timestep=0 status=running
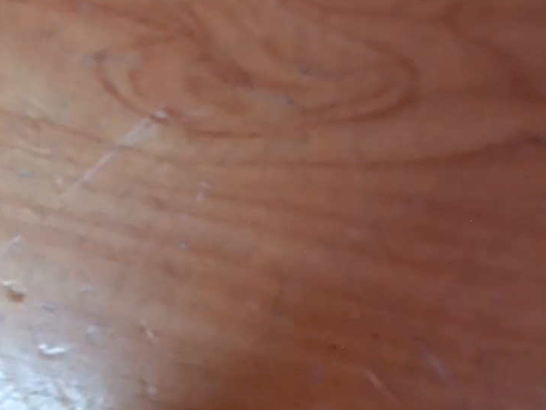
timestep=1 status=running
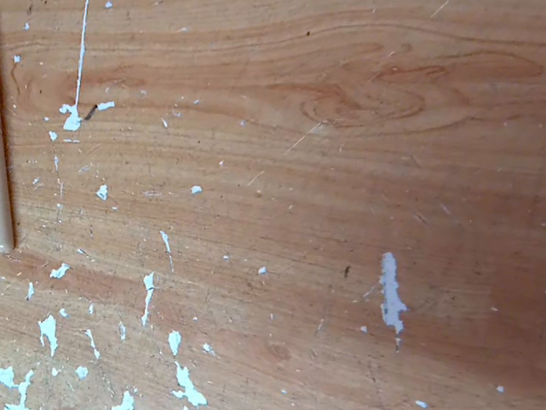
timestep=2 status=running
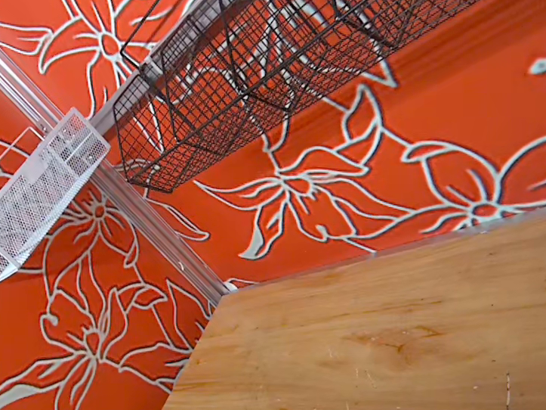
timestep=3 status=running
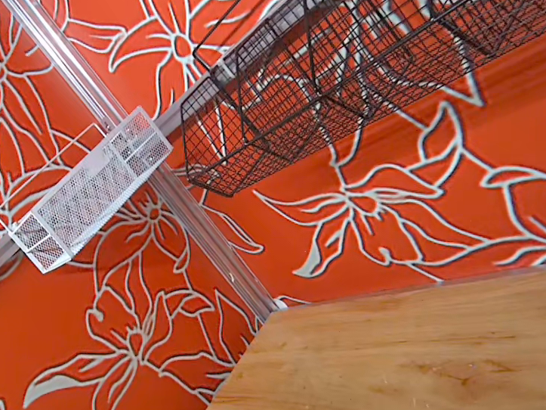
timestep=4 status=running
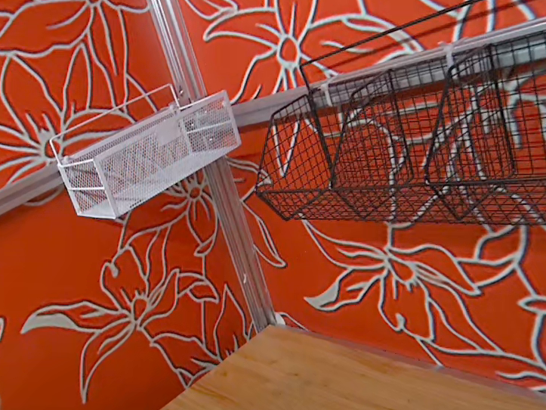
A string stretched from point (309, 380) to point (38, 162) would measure 0.539 m.
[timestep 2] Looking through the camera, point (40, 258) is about 0.807 m away.
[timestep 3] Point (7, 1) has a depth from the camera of 0.851 m.
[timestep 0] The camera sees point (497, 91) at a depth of 0.083 m.
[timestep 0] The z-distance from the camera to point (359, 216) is 0.084 m.
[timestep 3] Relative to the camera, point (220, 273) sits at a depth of 1.005 m.
